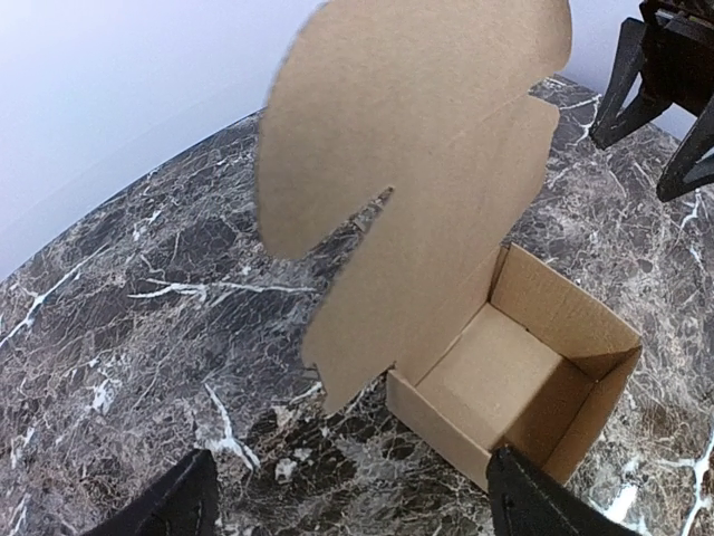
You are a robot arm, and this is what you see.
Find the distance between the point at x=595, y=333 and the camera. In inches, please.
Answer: Close to 7.8 inches.
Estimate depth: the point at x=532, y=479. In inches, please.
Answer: Roughly 2.7 inches from the viewpoint.
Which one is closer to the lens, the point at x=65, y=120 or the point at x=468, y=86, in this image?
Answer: The point at x=468, y=86 is nearer.
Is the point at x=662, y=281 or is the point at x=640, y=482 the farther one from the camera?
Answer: Probably the point at x=662, y=281.
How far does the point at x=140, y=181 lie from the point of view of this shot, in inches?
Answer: About 16.0 inches from the camera.
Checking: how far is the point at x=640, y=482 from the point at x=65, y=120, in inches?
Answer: Approximately 24.3 inches.
